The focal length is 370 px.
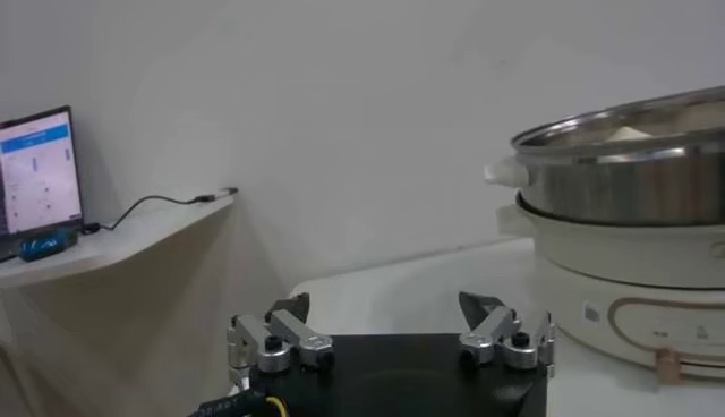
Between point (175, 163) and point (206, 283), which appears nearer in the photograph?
point (175, 163)

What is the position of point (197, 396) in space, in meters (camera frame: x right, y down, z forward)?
(-0.405, 0.441, 0.886)

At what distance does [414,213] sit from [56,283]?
84.2cm

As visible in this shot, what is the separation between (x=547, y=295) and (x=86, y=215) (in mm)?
898

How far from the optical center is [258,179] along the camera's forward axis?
73.9cm

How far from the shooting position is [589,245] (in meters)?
0.34

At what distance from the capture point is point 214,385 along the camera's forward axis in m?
0.87

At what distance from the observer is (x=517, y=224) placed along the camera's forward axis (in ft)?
1.39

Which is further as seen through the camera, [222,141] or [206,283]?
[206,283]

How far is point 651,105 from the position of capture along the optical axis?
479 millimetres

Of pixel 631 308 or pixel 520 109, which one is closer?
pixel 631 308

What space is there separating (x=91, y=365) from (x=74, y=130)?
1.861 feet

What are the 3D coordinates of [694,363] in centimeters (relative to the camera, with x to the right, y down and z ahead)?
(27.3, 12.5, 30.6)

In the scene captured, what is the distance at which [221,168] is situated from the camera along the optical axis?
741mm

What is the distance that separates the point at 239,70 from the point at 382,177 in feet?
1.09

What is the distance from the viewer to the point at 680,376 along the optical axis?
31.5 centimetres

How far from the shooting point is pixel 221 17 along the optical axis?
67.0cm

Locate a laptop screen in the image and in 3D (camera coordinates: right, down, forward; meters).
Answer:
(40,169), at (-0.645, -0.084, 0.729)
